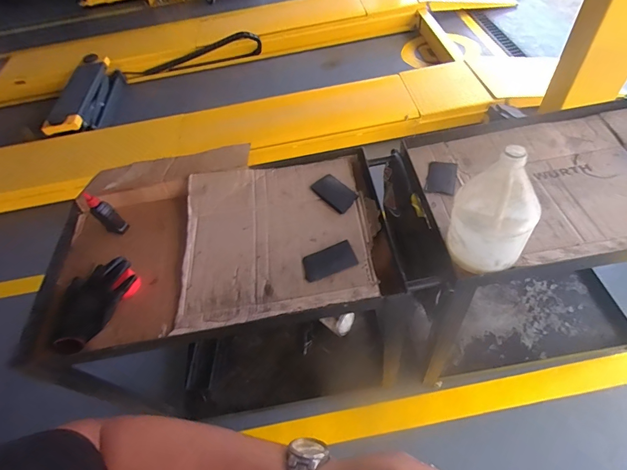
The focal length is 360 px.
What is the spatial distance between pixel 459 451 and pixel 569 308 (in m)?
0.69

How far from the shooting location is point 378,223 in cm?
82.1

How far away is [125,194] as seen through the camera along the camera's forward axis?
998mm

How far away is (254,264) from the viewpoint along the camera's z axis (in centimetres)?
81.8

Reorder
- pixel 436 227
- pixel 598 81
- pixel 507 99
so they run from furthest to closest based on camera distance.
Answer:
pixel 507 99, pixel 598 81, pixel 436 227

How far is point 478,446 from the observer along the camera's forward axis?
1.21 meters

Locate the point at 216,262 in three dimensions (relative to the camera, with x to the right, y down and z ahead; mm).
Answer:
(-224, 64, 833)

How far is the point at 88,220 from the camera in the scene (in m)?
0.97

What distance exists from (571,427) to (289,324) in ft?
3.48

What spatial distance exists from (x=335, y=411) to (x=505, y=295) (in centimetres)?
81.5

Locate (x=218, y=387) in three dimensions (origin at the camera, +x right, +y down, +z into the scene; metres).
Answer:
(-0.371, 0.595, 1.404)

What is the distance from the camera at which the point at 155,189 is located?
98.5cm

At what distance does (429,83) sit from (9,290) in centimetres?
284.6

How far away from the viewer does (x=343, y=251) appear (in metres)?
0.79

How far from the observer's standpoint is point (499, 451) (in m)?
1.19

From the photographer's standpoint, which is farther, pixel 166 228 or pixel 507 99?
pixel 507 99

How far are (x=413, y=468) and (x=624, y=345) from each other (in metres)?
1.43

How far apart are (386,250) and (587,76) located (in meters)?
1.11

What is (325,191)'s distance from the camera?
906 mm

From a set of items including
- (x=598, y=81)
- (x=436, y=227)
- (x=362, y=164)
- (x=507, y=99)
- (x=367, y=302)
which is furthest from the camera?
(x=507, y=99)

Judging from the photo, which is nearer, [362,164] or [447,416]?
[362,164]

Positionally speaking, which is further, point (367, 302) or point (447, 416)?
point (447, 416)

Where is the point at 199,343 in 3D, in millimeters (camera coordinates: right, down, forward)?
(-448, 430, 1422)
